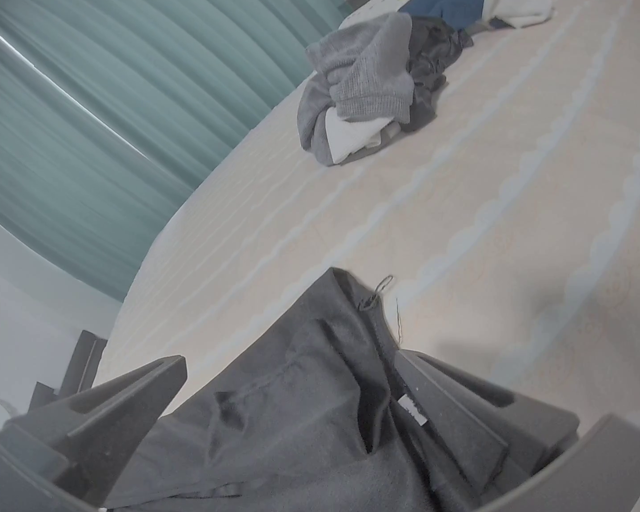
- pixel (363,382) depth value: 129 mm
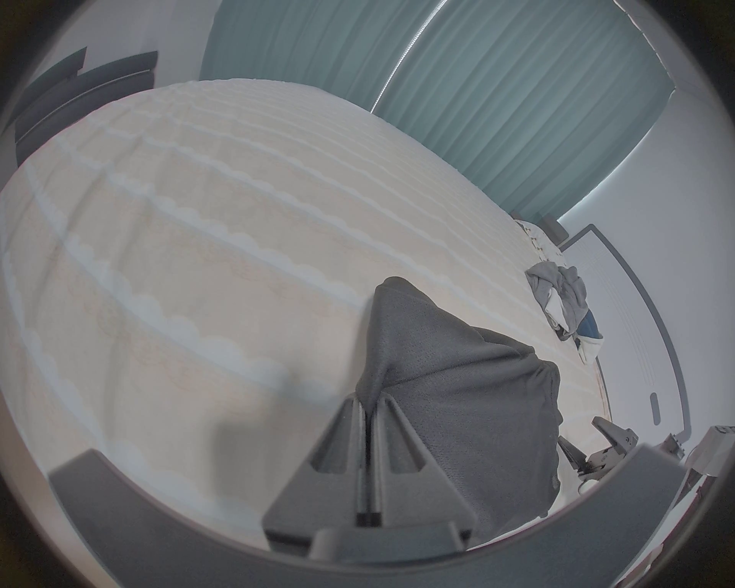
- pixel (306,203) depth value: 191 mm
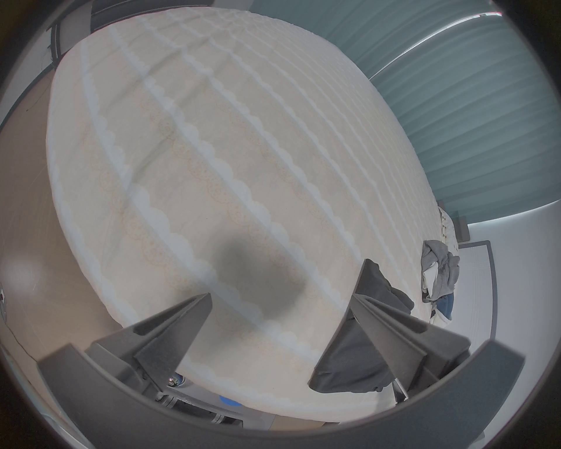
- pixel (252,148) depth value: 161 mm
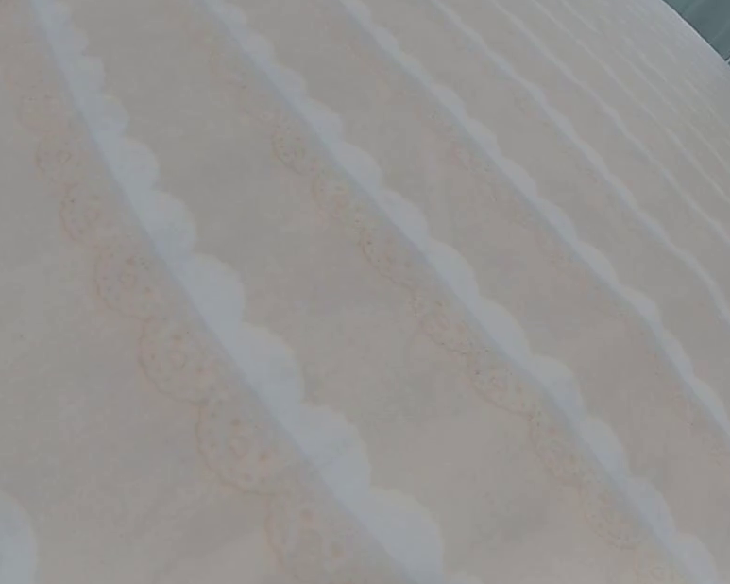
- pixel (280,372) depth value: 137 mm
